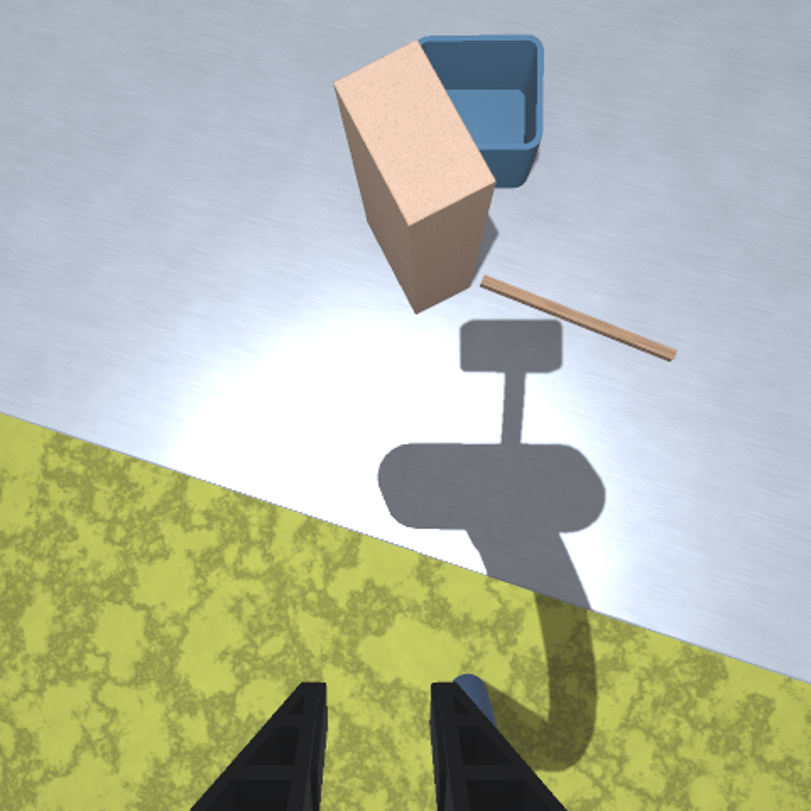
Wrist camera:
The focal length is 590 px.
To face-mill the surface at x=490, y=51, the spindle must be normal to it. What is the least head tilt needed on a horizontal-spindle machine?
roughly 0 degrees
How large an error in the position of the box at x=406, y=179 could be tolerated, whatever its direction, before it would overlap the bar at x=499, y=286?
roughly 0.9 centimetres
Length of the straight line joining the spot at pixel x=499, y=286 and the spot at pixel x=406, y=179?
roughly 21.1 centimetres
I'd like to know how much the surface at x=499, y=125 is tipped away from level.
roughly 0 degrees
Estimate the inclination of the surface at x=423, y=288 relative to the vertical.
roughly 0 degrees
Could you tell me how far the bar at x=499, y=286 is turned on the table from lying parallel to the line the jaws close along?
roughly 23 degrees
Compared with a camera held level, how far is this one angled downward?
roughly 84 degrees
